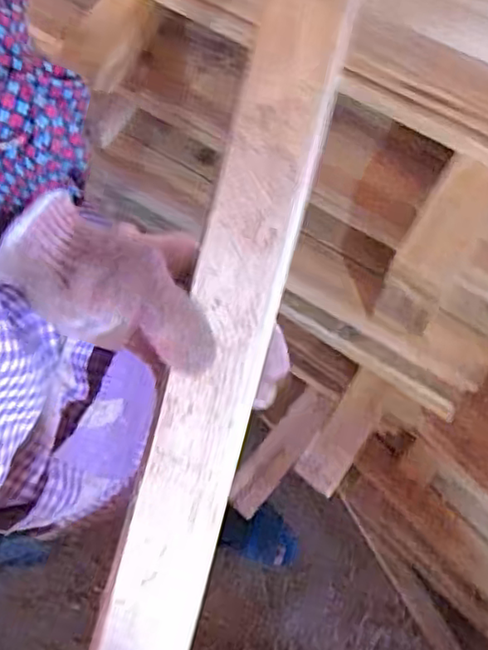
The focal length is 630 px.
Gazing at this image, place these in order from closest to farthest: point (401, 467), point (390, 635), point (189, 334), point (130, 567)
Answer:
point (189, 334) < point (130, 567) < point (401, 467) < point (390, 635)

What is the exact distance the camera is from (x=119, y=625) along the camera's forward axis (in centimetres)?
34.4

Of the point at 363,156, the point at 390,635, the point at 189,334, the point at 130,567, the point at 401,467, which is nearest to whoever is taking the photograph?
the point at 189,334

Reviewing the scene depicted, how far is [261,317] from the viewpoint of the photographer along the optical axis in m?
0.31

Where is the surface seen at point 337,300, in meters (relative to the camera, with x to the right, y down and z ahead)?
(0.080, -0.022, 0.546)

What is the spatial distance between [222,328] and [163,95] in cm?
29.3

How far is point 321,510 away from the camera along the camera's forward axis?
130.0 cm

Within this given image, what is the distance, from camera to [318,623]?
1.28m

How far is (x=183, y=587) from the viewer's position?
0.33m

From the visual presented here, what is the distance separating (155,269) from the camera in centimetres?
31.4

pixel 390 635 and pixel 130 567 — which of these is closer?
pixel 130 567

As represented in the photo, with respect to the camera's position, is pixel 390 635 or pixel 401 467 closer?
pixel 401 467

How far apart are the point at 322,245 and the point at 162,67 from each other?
208mm

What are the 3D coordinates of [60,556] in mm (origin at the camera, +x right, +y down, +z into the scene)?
(-353, 433, 1310)

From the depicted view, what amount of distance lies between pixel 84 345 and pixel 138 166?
0.18m

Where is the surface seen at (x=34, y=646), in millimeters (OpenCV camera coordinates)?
(-380, 570, 1266)

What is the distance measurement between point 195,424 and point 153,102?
1.054ft

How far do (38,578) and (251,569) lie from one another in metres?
0.40

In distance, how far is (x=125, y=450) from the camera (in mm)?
570

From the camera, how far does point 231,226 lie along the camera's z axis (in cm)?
30.1

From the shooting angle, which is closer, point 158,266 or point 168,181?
point 158,266

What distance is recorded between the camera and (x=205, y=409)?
1.046ft

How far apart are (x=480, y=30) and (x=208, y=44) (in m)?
0.22
